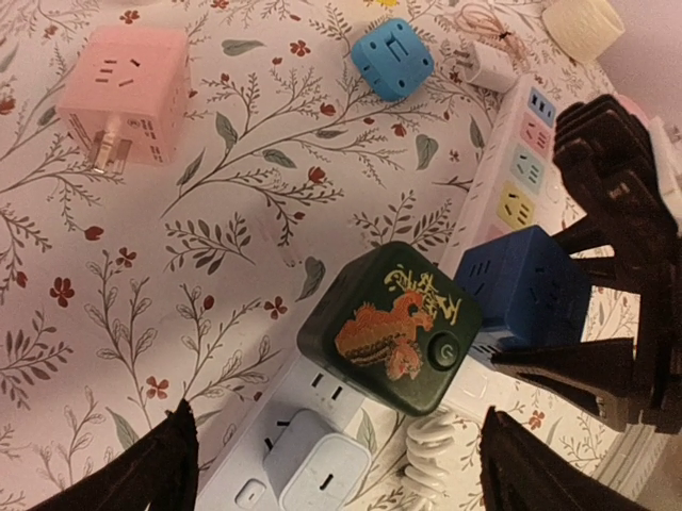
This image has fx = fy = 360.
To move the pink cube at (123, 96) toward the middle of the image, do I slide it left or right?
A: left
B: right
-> B
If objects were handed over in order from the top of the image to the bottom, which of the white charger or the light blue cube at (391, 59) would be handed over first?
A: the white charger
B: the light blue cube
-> B
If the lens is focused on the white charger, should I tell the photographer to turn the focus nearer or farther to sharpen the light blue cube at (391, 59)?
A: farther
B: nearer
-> A
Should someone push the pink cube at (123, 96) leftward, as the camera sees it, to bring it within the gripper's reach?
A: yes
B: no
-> B
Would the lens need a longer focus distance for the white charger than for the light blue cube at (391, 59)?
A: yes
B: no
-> B
